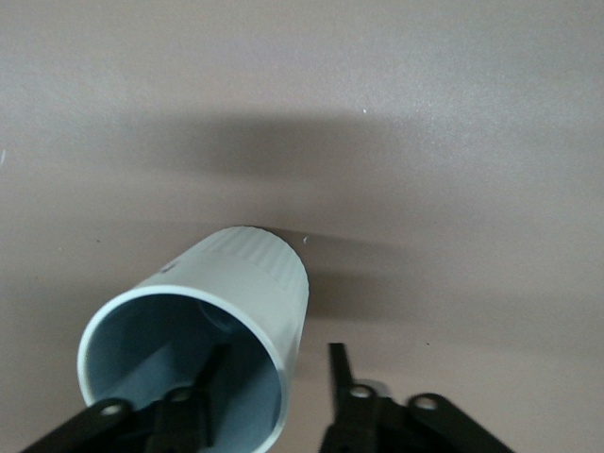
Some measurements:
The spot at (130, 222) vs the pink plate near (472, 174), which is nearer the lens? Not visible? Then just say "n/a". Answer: n/a
